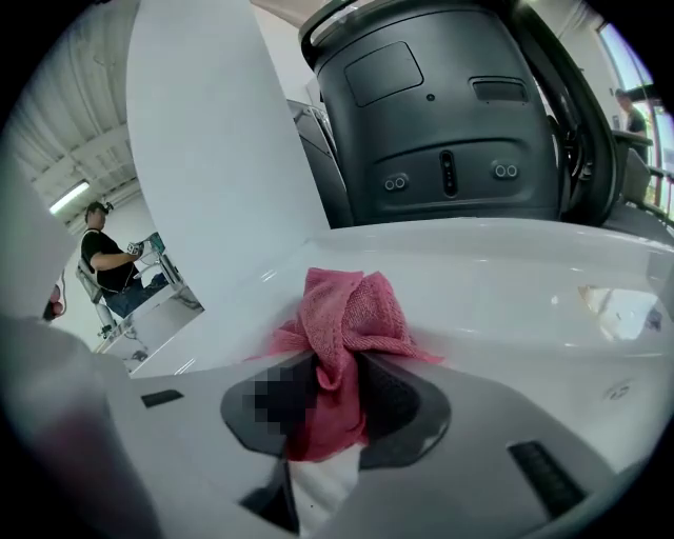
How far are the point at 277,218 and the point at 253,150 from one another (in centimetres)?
11.0

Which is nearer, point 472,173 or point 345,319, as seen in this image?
point 345,319

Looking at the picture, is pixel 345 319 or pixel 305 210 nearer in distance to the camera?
pixel 345 319

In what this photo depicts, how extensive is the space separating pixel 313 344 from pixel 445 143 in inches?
14.81

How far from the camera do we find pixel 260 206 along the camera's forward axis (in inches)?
8.15

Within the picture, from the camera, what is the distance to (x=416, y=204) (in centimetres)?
30.6

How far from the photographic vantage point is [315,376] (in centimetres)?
8.8

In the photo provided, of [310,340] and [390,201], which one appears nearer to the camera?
[310,340]

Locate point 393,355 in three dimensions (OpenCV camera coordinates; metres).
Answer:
(0.031, 0.046, 0.082)

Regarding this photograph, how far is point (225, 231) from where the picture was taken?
177 millimetres

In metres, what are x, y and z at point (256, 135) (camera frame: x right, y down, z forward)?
(-0.123, -0.206, 0.177)

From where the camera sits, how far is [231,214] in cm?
17.8

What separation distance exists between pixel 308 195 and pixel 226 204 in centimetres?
13.6

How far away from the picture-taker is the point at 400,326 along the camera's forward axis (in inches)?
3.47

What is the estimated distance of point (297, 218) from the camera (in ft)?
0.830

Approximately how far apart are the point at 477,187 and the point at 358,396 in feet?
1.225

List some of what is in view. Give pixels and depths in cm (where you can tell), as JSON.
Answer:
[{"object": "pink towel", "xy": [342, 315], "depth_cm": 9.3}, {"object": "dark machine", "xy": [452, 115]}]

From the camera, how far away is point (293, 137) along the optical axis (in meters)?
0.218
